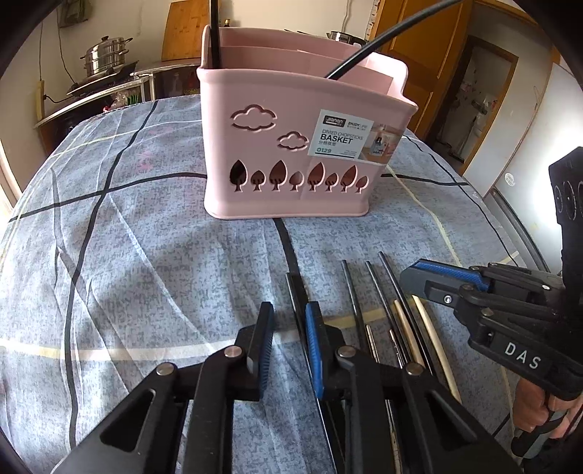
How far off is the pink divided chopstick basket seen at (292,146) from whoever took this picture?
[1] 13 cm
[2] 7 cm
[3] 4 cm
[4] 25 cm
1
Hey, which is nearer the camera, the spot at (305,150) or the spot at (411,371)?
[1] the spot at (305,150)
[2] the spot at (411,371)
2
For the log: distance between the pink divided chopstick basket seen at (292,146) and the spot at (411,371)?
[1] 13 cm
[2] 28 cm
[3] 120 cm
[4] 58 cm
1
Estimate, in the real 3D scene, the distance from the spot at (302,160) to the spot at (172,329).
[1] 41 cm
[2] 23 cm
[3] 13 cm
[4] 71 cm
3
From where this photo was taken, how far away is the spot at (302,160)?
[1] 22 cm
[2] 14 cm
2
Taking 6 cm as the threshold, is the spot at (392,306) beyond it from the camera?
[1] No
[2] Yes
2
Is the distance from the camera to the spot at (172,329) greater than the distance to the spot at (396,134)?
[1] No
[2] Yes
1
